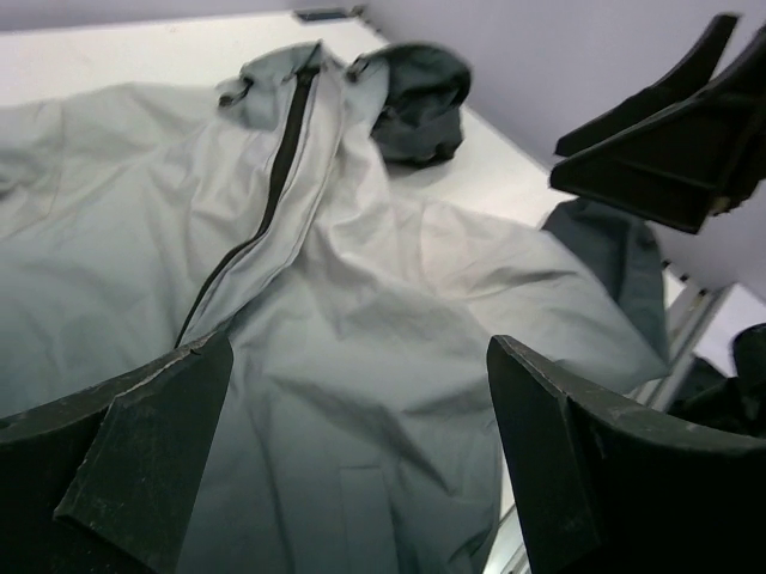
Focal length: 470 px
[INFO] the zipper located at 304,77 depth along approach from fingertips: 15.8 inches
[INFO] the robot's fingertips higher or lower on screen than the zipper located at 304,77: Lower
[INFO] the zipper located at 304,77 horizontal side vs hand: Left
